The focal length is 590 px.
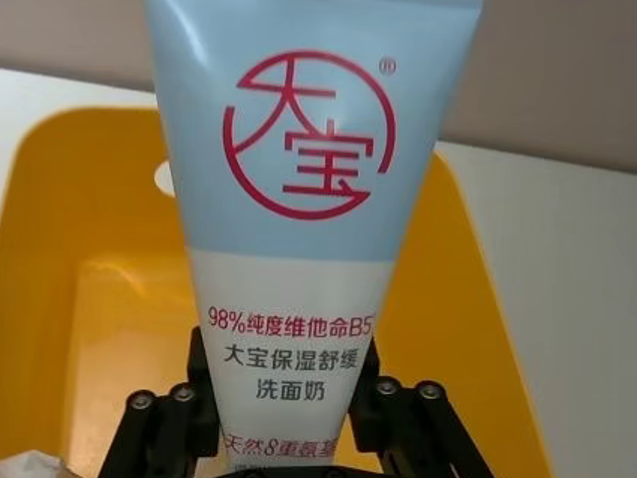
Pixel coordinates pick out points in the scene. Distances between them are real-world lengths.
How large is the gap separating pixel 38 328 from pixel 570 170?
17.39 inches

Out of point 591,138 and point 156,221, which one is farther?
point 591,138

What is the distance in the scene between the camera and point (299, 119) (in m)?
0.092

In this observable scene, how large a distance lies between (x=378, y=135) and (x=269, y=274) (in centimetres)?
3.1

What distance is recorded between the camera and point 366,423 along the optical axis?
5.87 inches

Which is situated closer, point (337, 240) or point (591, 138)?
point (337, 240)

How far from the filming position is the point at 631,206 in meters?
0.517

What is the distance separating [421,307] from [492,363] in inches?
2.39

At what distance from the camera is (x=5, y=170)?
0.361 metres

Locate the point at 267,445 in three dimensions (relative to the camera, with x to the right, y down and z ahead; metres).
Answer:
(-0.012, 0.047, 0.132)

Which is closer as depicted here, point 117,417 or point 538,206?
point 117,417

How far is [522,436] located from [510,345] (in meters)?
0.036

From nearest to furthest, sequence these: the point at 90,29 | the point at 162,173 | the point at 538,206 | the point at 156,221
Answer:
1. the point at 162,173
2. the point at 156,221
3. the point at 90,29
4. the point at 538,206

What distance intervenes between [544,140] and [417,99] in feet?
1.480

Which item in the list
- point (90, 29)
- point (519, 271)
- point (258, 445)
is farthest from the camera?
point (519, 271)

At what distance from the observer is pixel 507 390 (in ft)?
0.805

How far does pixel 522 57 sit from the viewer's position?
0.438 m

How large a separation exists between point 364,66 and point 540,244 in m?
0.406

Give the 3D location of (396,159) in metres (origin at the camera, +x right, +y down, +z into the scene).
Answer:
(0.013, -0.013, 0.101)

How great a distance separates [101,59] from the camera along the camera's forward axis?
423 mm

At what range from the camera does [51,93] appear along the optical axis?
40.5 cm

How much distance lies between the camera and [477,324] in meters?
0.268

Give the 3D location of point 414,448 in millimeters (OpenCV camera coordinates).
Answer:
(23, 50, 140)
